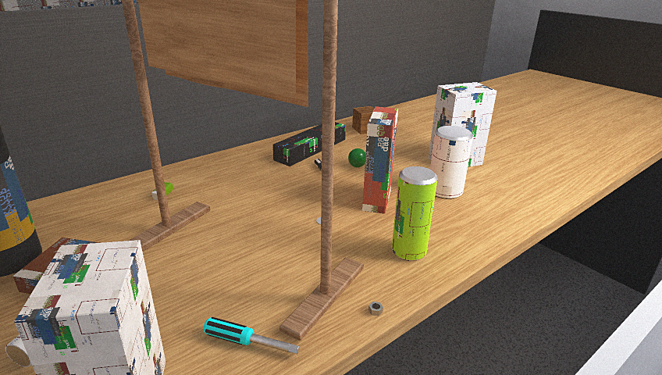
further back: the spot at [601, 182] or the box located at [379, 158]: The spot at [601, 182]
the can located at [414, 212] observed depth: 63.5cm
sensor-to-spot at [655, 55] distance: 143.3cm
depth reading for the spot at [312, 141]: 98.9cm
